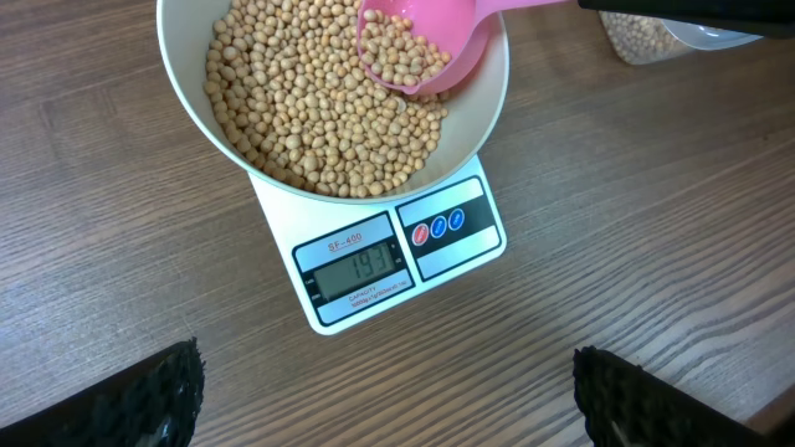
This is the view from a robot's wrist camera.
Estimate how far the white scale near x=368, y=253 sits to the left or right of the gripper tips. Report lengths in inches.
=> left 0.8 inches
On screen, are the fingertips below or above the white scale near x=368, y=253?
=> below
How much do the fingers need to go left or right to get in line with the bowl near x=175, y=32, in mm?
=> left 99 millimetres
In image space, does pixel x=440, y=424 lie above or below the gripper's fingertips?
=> below
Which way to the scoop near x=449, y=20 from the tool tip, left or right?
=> right
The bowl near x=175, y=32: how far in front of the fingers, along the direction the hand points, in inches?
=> ~5.0 inches
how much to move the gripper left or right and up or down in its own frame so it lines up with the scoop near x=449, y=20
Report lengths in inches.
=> right 1.2 inches / up 3.0 inches
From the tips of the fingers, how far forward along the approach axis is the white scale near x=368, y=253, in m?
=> ~0.159 metres
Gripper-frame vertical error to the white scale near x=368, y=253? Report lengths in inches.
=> down 2.5 inches
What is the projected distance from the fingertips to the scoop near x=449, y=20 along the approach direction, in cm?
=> ~19.5 centimetres
